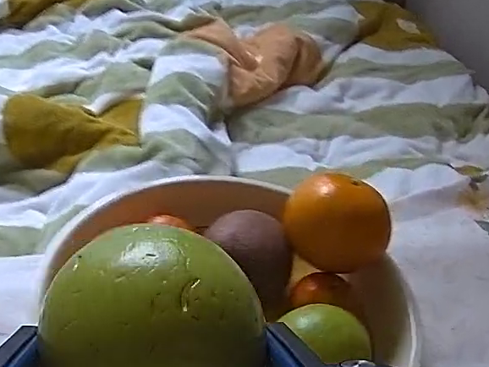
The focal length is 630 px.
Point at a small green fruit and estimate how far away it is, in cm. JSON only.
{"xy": [324, 328], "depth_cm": 26.8}
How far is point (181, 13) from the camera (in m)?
1.001
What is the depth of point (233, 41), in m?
0.917
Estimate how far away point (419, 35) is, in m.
1.069
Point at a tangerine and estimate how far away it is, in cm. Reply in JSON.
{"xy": [338, 225], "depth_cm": 30.9}
